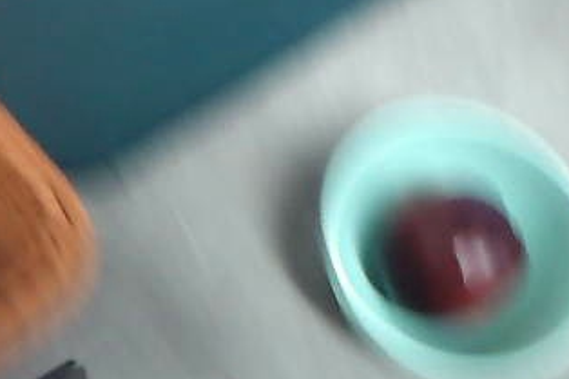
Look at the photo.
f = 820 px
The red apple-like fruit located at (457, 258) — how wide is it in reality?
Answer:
I'd put it at 2.3 inches.
